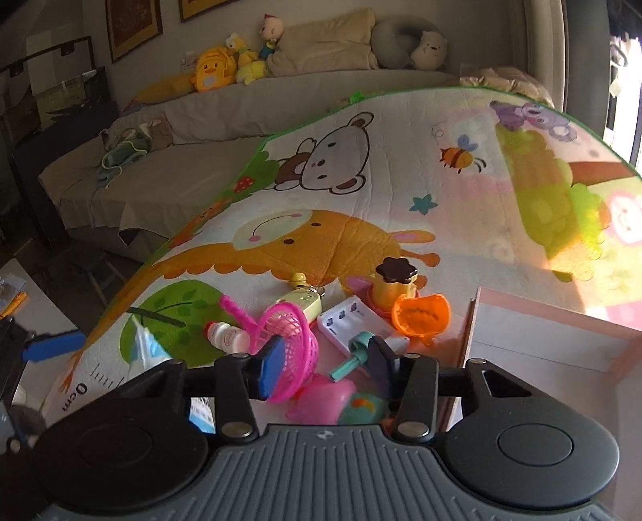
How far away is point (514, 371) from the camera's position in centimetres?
21.8

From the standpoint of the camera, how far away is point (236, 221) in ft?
1.575

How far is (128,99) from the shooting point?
1.655 meters

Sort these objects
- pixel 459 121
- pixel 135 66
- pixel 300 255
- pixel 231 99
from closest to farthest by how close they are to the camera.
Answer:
pixel 300 255 < pixel 459 121 < pixel 231 99 < pixel 135 66

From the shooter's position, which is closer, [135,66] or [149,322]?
[149,322]

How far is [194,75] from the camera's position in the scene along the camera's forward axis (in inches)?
50.69

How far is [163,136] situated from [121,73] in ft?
3.321

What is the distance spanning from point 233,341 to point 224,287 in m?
0.109

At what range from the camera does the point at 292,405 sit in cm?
22.5

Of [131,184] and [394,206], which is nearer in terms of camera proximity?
[394,206]

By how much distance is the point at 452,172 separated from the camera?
437mm

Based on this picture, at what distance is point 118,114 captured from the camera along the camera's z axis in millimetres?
1727

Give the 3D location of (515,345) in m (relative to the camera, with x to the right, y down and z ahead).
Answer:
(0.177, 0.069, 0.230)

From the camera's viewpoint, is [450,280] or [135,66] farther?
[135,66]

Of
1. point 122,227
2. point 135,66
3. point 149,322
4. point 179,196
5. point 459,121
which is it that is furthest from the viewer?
point 135,66

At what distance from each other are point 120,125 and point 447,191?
2.107 meters

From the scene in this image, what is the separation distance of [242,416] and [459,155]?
19.49 inches

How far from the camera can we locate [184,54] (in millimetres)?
1321

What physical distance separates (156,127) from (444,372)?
5.990 ft

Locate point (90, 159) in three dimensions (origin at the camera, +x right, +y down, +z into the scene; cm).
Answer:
(-162.6, -77.5, 149.2)

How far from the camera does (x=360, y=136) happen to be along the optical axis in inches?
22.84

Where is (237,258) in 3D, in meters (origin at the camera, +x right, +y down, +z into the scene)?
(-0.116, -0.016, 0.387)

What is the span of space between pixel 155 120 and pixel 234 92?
0.572 metres
